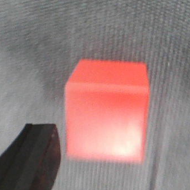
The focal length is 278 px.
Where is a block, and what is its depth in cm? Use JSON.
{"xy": [106, 112], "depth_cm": 10.5}
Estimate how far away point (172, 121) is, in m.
0.14
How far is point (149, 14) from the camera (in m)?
0.12
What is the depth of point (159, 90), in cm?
13.7
